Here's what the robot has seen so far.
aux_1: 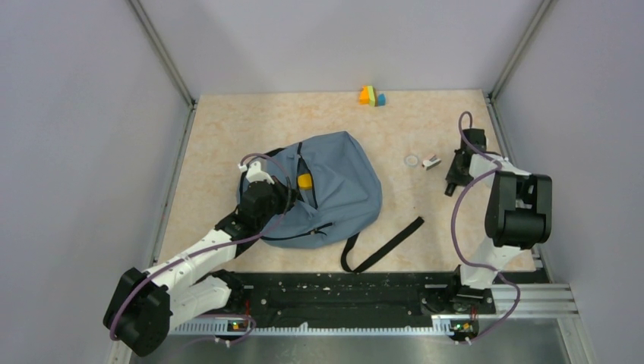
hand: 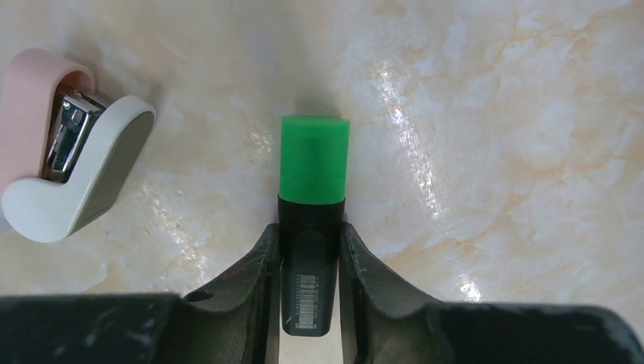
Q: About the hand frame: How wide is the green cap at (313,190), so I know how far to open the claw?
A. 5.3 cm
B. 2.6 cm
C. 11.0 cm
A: B.
